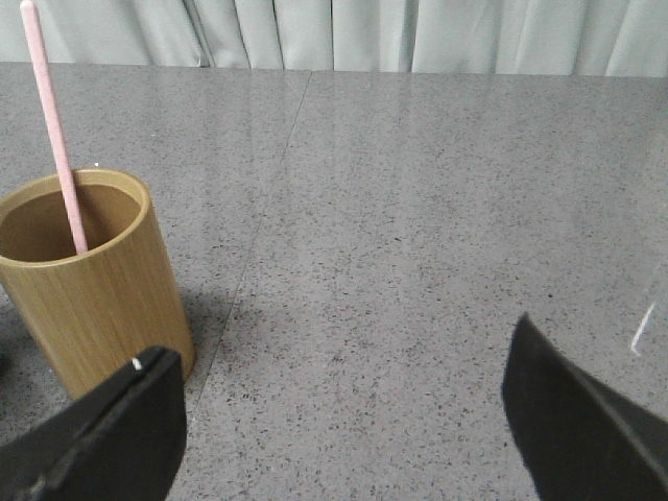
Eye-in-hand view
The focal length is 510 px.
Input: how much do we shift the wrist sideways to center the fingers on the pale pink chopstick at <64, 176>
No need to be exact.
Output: left by 15 centimeters
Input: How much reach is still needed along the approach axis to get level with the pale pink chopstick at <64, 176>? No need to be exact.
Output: approximately 18 centimeters
